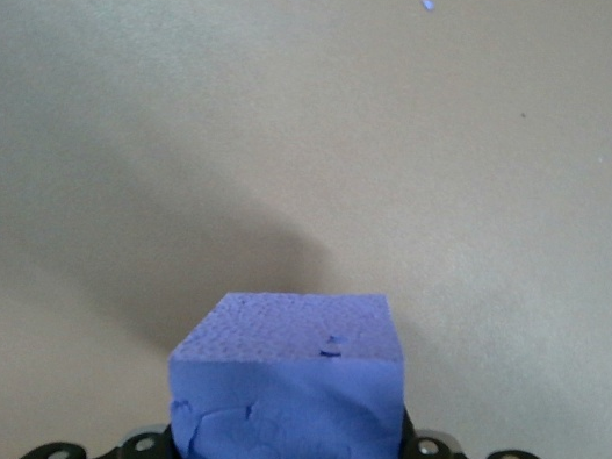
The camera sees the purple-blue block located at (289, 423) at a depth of 4.3 in.
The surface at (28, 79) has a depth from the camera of 7.9 in.
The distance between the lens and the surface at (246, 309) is 6.0 in.
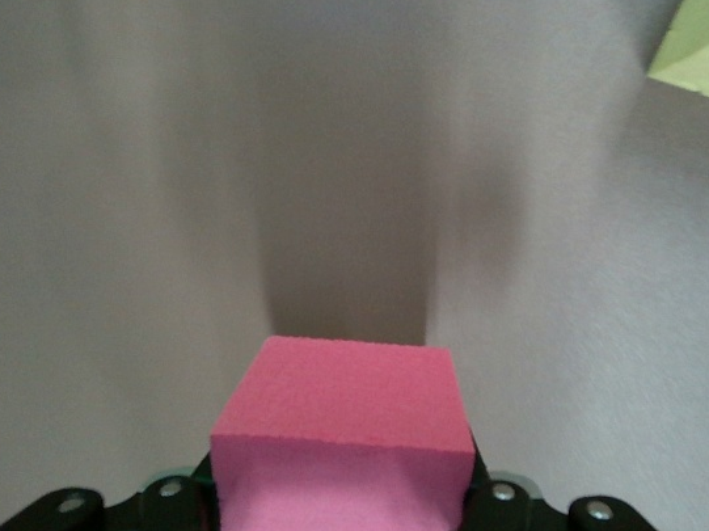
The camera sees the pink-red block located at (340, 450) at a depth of 4.5 in.
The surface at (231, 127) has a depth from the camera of 8.4 in.
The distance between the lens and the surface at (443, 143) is 7.4 in.
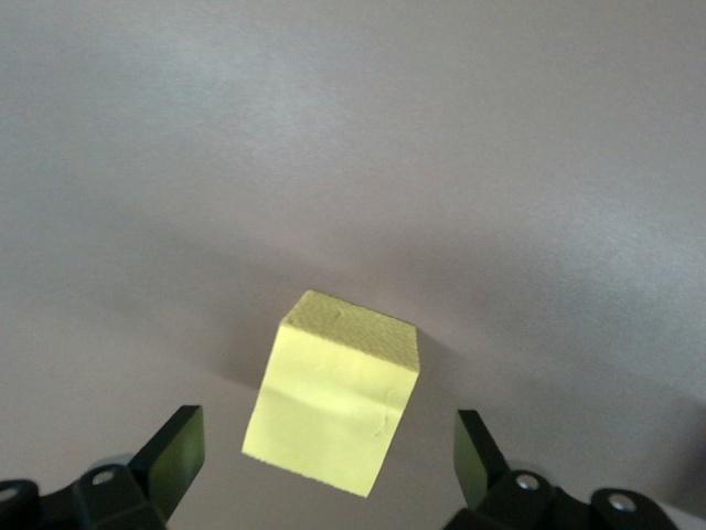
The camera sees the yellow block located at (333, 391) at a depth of 6.9 in.
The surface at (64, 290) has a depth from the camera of 9.4 in.
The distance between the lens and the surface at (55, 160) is 8.8 in.
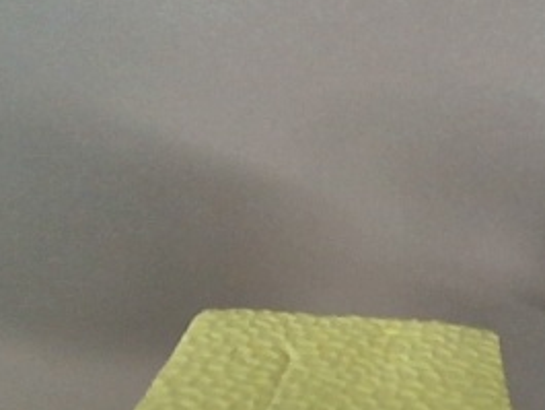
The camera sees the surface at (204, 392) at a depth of 5.2 in.
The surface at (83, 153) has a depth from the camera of 10.3 in.
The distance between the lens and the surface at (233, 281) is 10.4 in.
